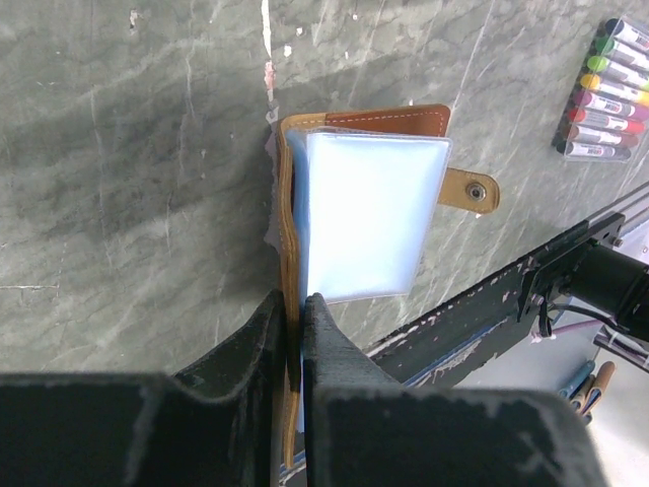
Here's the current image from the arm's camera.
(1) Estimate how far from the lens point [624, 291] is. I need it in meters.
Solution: 0.431
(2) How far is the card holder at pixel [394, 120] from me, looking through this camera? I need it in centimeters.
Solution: 20.3
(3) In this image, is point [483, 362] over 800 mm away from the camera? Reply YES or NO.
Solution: NO
